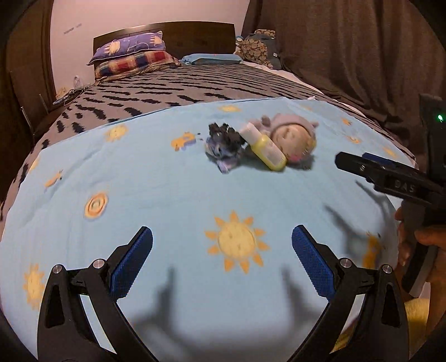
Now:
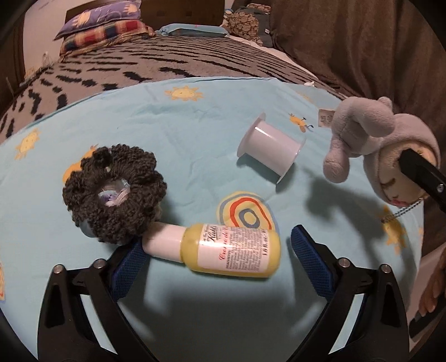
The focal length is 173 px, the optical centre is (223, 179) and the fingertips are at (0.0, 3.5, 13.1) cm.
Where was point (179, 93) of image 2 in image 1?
[227, 108]
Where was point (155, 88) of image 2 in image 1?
[210, 105]
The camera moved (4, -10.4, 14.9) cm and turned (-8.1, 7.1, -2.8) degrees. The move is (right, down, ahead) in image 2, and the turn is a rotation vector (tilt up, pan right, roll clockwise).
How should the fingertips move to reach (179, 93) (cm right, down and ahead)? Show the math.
In image 1: (227, 108)
Lens distortion: too large to triangulate
Depth by eye: about 23.5 cm
Right of the camera: about -6.9 cm
Down from the camera: about -13.2 cm
From the fingertips = (right, down, depth) - fingertips = (-6.9, -13.2, 23.5) - (0.0, 3.5, 13.1) = (-6.9, -16.7, 10.4) cm
Between the fingers? no
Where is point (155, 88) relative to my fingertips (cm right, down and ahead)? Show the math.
In image 1: (210, 105)
Lens distortion: too large to triangulate
Depth by eye: about 24.0 cm
Right of the camera: about -11.3 cm
Down from the camera: about -15.0 cm
From the fingertips = (right, down, depth) - fingertips = (-11.3, -15.0, 24.0) - (0.0, 3.5, 13.1) = (-11.3, -18.5, 10.9) cm
Between the fingers? no
